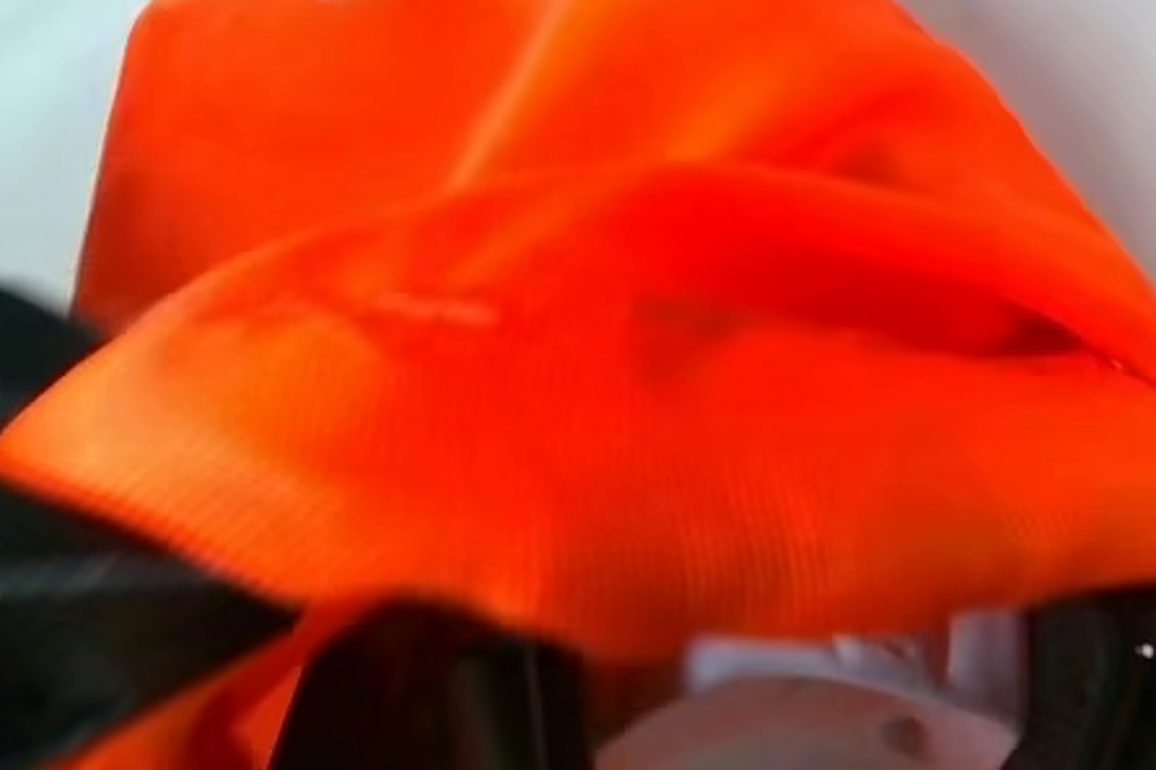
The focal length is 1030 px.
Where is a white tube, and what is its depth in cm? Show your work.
Pixel: (809, 722)
Edges: (610, 740), (1022, 696)
Size in the image = √((1022 - 610)² + (740 - 696)²) = 414 px
Physical size ≈ 2.9 cm
Depth = focal length × physical size / size in the image = 1030 × 2.9 / 414 = 7.2 cm
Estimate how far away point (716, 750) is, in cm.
7.6
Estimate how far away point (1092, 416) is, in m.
0.064
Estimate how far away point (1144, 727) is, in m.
0.061
